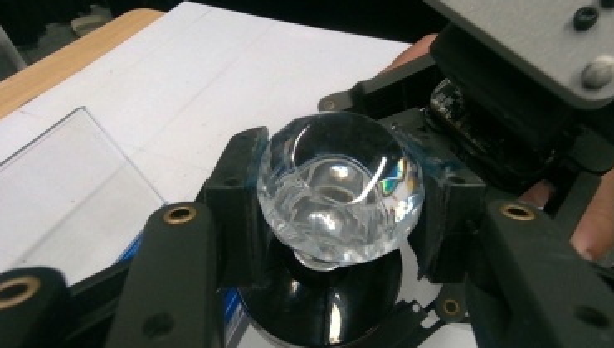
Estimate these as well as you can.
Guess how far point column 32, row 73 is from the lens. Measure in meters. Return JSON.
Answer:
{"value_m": 0.434}
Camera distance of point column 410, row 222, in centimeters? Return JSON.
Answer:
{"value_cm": 8.6}
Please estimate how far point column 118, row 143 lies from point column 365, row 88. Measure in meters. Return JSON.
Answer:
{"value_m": 0.260}
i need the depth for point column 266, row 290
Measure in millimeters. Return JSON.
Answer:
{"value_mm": 107}
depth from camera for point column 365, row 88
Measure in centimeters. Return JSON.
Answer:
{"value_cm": 15.5}
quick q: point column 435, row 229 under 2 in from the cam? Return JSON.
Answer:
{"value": false}
